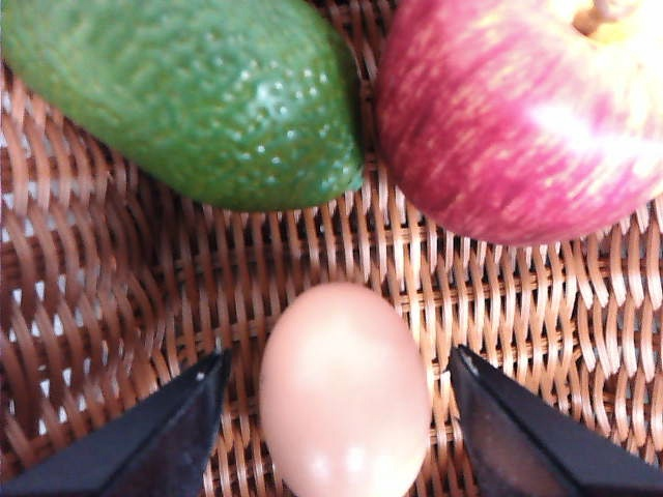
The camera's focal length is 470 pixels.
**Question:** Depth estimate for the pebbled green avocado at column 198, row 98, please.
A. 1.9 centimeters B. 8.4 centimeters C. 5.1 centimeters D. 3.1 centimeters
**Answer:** B. 8.4 centimeters

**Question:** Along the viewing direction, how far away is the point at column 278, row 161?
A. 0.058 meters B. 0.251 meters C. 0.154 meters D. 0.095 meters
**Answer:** D. 0.095 meters

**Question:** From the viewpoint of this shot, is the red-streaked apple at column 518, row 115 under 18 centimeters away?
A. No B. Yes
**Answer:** B. Yes

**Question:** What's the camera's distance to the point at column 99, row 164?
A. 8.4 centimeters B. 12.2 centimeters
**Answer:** B. 12.2 centimeters

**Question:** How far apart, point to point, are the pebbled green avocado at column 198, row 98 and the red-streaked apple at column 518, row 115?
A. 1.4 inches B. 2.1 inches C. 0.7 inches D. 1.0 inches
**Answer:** B. 2.1 inches

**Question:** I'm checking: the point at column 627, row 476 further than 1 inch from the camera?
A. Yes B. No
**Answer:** A. Yes

